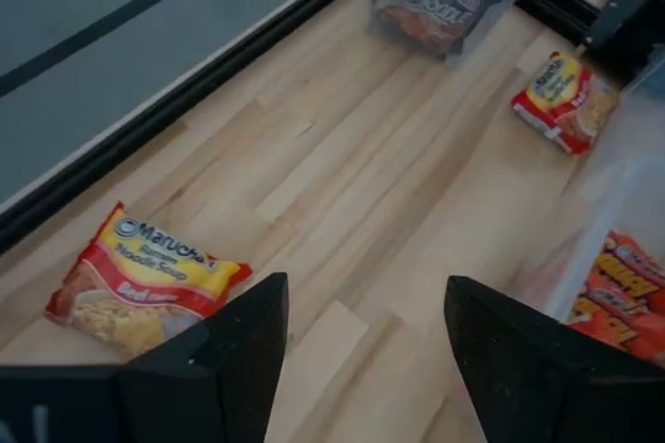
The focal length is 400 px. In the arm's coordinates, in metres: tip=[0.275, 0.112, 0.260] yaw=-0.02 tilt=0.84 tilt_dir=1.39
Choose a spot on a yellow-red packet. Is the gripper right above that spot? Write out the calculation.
Yellow-red packet: at (142, 277)
Where the gripper would land: (295, 387)
Offset right in the image: about -0.132 m
Offset up in the image: about 0.078 m
Image right, in the arm's axes = (cos(yaw), sin(yaw)) = (cos(-0.02), sin(-0.02)) = (1.000, -0.020)
Image up, in the arm's axes = (-sin(yaw), cos(yaw)) = (0.020, 1.000)
Move = offset right * image right + offset up * image up = -0.132 * (1.000, -0.020) + 0.078 * (0.020, 1.000) = (-0.130, 0.081) m
Goal = tip + move = (0.275, 0.112) + (-0.130, 0.081) = (0.145, 0.193) m
Length of the move = sqrt((-0.130)^2 + 0.081^2) = 0.153 m
Lined up (within 0.02 m)? 0.153 >= 0.02, so no
